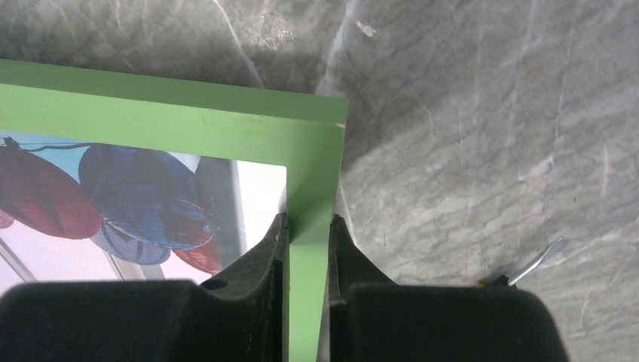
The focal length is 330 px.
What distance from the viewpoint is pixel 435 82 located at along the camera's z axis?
5.18 inches

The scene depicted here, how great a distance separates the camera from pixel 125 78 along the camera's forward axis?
0.432 feet

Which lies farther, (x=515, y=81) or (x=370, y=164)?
(x=370, y=164)

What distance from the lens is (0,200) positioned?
0.604 feet

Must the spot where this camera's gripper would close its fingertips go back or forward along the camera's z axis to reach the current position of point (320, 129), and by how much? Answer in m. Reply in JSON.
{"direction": "back", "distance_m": 0.028}

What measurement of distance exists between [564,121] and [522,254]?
0.279 feet

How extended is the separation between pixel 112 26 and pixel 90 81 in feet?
0.079

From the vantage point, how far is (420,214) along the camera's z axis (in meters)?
0.175

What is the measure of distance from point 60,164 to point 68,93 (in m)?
0.055

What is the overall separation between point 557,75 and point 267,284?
13.2 cm

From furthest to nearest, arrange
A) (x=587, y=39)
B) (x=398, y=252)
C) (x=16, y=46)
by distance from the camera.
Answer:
1. (x=398, y=252)
2. (x=16, y=46)
3. (x=587, y=39)

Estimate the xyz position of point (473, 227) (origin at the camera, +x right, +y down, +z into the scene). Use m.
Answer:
(0.081, 0.026, 0.177)

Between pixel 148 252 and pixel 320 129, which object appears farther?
pixel 148 252

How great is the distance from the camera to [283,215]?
0.448 ft

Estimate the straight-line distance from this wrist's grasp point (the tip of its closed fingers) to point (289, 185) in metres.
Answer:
0.022

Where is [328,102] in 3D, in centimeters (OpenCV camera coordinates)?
(0.1, -3.0, 12.8)

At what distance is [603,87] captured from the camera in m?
0.126

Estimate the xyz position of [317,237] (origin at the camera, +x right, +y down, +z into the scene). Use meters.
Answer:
(-0.004, 0.027, 0.151)

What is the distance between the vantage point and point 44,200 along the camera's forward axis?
181 millimetres

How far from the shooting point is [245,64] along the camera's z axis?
0.134m

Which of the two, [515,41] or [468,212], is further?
[468,212]

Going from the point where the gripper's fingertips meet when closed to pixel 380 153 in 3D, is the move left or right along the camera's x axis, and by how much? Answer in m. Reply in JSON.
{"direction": "right", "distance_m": 0.032}

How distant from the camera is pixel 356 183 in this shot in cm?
16.7

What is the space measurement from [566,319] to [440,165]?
16.3 centimetres

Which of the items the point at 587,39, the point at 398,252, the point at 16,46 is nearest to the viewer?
the point at 587,39

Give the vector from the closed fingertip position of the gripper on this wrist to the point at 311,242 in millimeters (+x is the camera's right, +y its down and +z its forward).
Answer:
(-1, 11, 4)

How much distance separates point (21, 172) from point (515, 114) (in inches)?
9.50
